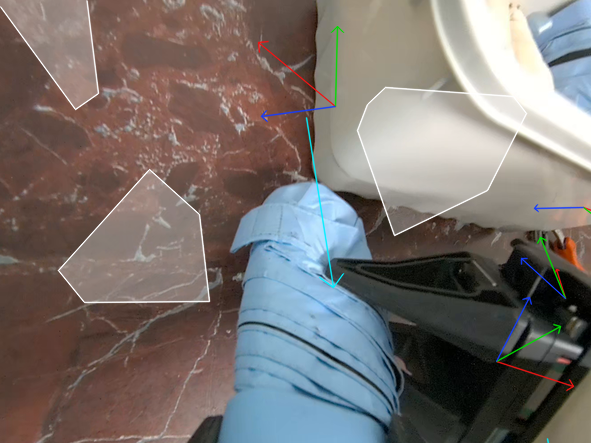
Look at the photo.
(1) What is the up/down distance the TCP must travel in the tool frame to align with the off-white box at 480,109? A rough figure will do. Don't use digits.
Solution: up: eight centimetres
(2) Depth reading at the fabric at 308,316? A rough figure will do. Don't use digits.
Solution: twelve centimetres
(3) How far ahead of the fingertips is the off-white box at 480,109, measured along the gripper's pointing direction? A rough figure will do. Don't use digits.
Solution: five centimetres
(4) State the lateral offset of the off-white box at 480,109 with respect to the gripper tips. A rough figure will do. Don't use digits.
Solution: right: six centimetres
